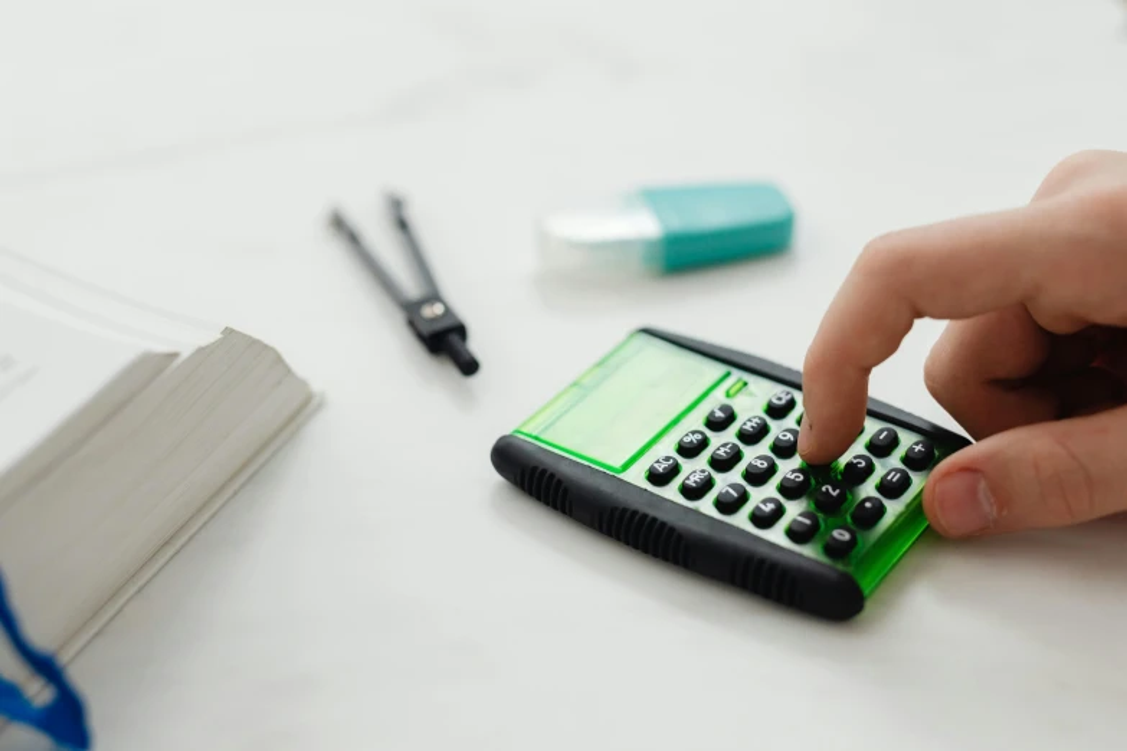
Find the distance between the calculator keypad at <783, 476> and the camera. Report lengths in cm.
38.2
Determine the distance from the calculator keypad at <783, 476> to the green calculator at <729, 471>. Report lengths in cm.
1.2
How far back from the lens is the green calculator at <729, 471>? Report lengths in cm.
38.6
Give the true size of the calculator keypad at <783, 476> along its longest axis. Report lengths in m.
0.058
